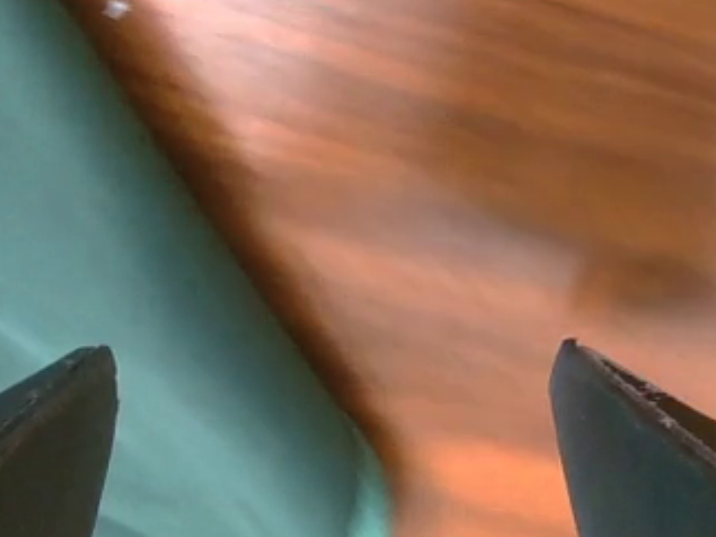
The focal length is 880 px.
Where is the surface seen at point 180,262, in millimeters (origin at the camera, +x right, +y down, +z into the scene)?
(-37, -1, 179)

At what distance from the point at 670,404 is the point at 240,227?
0.09m

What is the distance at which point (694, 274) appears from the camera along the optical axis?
0.481 ft

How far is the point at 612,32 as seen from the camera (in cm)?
12.7

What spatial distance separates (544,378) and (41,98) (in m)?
0.11

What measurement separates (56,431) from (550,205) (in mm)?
85

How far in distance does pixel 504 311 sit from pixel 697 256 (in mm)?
36

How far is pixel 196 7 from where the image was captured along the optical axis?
0.14 metres

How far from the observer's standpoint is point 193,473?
22.2 centimetres

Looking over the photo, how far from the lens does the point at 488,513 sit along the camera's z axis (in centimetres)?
20.0

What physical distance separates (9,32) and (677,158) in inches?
4.66

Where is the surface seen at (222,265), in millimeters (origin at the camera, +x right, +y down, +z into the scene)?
(-27, -1, 176)

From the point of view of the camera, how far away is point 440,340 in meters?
0.17

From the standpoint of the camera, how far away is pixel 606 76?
13.1cm

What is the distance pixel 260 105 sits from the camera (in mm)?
152

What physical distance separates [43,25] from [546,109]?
3.55 inches

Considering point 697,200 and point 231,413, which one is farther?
point 231,413

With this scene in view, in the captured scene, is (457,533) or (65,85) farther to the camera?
(457,533)

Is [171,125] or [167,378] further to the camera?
[167,378]

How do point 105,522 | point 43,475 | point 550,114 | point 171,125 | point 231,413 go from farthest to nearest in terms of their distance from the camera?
point 105,522, point 231,413, point 171,125, point 550,114, point 43,475

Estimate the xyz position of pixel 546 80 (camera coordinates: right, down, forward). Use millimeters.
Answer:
(29, -29, 134)

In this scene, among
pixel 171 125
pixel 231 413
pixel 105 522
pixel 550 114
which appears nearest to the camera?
pixel 550 114

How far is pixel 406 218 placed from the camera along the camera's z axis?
0.16 m
